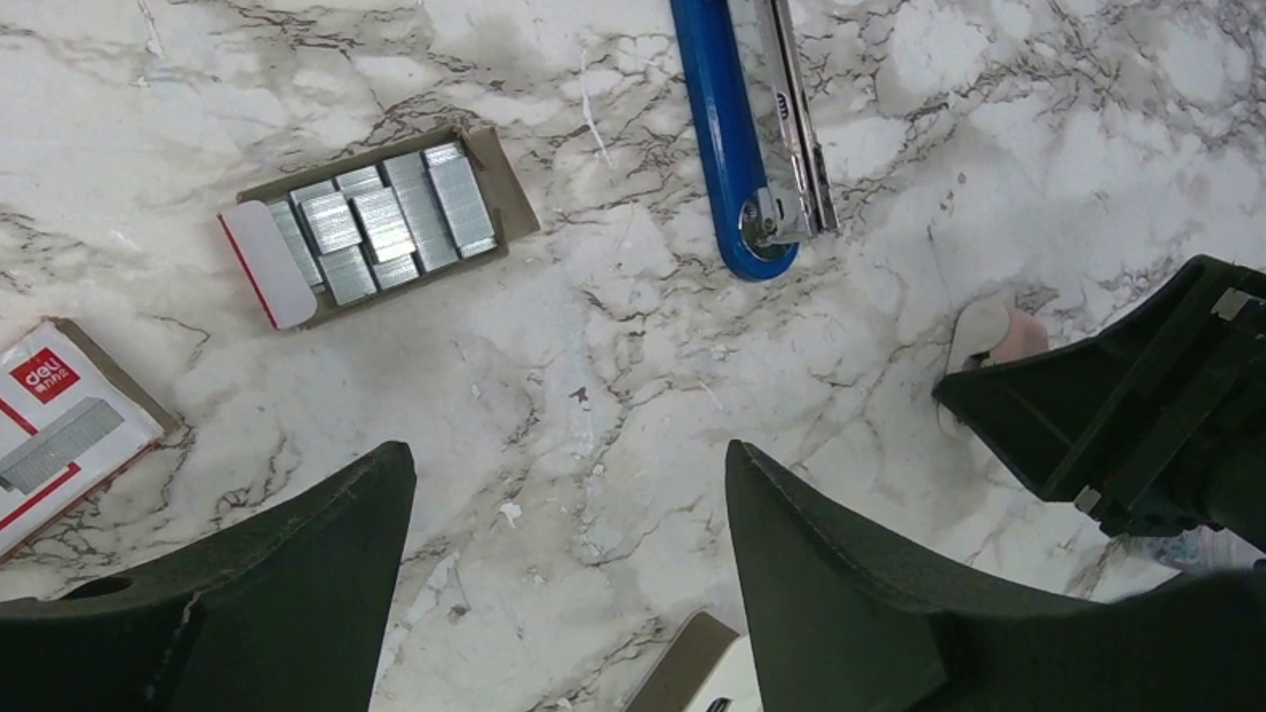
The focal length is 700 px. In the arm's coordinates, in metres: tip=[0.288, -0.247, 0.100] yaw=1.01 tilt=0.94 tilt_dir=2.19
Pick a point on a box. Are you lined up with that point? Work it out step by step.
Box: at (298, 292)
Going straight down, the gripper lands at: (454, 419)
Offset right in the image: about -0.048 m
Offset up in the image: about 0.038 m
Image right, in the arm's axes = (cos(yaw), sin(yaw)) = (cos(1.01), sin(1.01)) = (0.532, 0.847)
Image up, in the arm's axes = (-sin(yaw), cos(yaw)) = (-0.847, 0.532)
Move = offset right * image right + offset up * image up = -0.048 * (0.532, 0.847) + 0.038 * (-0.847, 0.532) = (-0.058, -0.020) m
New position = tip + move = (0.288, -0.247) + (-0.058, -0.020) = (0.230, -0.267) m
Distance to move = sqrt((-0.058)^2 + (-0.020)^2) = 0.061 m
Lined up (within 0.02 m)? 0.061 >= 0.02, so no
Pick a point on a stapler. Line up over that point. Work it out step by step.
Stapler: at (766, 217)
Going straight down, the gripper lands at: (454, 419)
Offset right in the image: about 0.113 m
Offset up in the image: about 0.071 m
Image right, in the arm's axes = (cos(yaw), sin(yaw)) = (cos(1.01), sin(1.01)) = (0.532, 0.847)
Image up, in the arm's axes = (-sin(yaw), cos(yaw)) = (-0.847, 0.532)
Move = offset right * image right + offset up * image up = 0.113 * (0.532, 0.847) + 0.071 * (-0.847, 0.532) = (0.000, 0.133) m
New position = tip + move = (0.288, -0.247) + (0.000, 0.133) = (0.288, -0.114) m
Distance to move = sqrt(0.000^2 + 0.133^2) = 0.133 m
Already lined up (within 0.02 m)? 0.133 >= 0.02, so no
